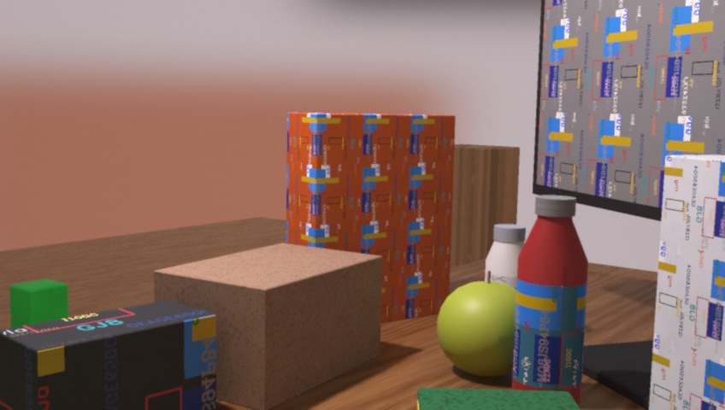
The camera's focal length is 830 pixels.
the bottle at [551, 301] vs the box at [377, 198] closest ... The bottle
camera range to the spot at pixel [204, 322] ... 58.8 centimeters
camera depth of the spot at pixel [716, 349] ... 44.8 centimeters
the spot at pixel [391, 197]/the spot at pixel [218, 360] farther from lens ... The spot at pixel [391, 197]
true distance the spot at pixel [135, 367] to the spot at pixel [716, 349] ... 35.9 centimeters
